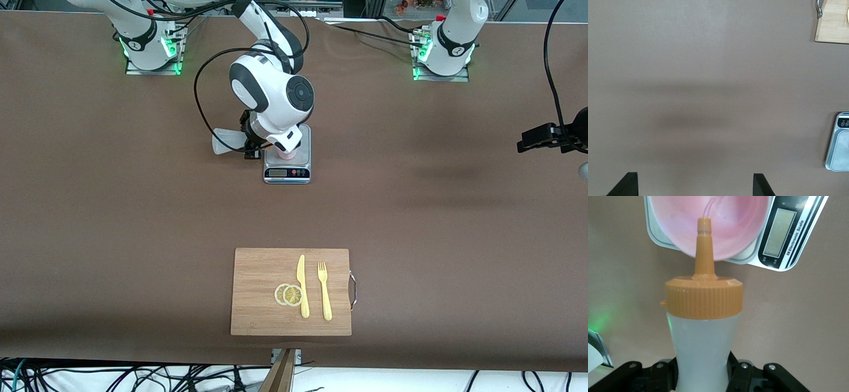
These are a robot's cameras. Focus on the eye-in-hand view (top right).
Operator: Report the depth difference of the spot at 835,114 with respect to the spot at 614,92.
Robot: Approximately 4.3 in.
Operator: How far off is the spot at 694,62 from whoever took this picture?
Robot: Approximately 20.9 in.
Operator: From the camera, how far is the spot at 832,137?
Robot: Approximately 24.8 in.
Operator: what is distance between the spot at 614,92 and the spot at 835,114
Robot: Approximately 26.2 in.
